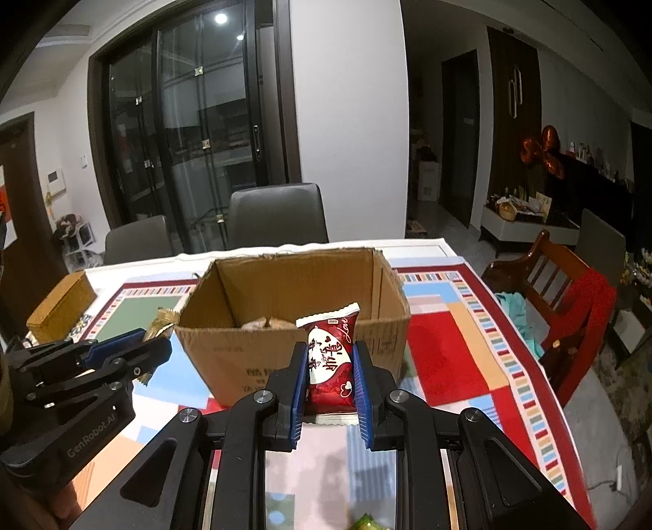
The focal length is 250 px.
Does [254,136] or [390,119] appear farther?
[254,136]

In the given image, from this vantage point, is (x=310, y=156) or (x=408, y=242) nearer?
(x=408, y=242)

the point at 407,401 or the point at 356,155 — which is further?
the point at 356,155

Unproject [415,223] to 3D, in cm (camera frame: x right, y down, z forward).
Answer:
(73.8, -49.9, 205.6)

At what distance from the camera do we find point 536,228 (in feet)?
5.66

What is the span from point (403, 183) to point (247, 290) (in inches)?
48.24

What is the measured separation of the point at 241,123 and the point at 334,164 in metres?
0.61

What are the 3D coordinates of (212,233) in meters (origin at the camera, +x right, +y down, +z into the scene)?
(-0.826, -0.333, 1.610)

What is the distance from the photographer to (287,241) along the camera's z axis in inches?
36.55

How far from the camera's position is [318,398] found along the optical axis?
9.2 cm

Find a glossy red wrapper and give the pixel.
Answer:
(331,363)

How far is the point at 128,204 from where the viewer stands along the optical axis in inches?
57.28

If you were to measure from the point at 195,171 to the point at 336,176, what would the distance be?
2.986ft

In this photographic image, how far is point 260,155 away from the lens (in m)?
1.28

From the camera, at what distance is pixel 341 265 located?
34.3cm

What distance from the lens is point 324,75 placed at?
962 mm

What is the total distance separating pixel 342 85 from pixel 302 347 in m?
1.35

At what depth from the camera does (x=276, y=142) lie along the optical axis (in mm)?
1246
